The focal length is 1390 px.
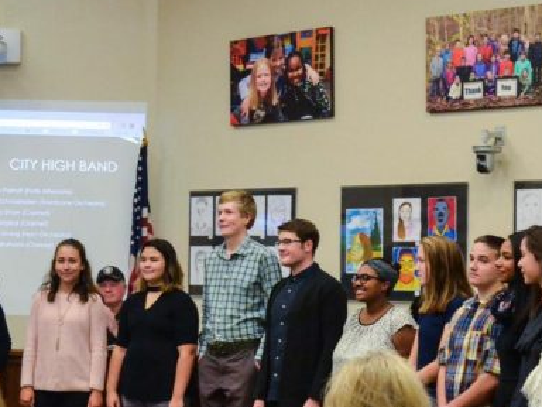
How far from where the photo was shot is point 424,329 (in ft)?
20.9

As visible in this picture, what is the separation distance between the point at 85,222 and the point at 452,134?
9.03 ft

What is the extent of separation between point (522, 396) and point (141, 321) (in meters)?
2.51

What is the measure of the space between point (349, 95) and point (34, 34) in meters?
2.45

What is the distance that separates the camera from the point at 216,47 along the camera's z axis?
953 cm

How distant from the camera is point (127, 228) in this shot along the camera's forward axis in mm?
9681

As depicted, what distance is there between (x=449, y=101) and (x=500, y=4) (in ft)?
2.07

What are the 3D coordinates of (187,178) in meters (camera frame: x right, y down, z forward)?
(-0.58, -0.17, 9.58)

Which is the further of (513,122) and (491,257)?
(513,122)

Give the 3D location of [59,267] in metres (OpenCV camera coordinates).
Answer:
(-1.14, 0.35, 7.47)

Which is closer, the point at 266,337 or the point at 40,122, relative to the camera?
the point at 266,337

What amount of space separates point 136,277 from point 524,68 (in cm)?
259

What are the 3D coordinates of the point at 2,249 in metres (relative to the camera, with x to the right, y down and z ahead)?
(-1.88, 0.32, 9.64)

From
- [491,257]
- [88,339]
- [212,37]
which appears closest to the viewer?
[491,257]

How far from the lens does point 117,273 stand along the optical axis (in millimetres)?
8176

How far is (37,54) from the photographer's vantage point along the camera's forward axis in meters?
9.84

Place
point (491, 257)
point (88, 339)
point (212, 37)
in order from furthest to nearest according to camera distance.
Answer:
1. point (212, 37)
2. point (88, 339)
3. point (491, 257)

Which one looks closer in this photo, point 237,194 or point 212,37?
point 237,194

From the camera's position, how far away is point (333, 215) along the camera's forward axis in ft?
29.0

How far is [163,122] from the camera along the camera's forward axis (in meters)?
9.78

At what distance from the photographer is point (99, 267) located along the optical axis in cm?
962

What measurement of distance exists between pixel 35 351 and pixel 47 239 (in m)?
2.26

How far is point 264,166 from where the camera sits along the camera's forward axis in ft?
30.3
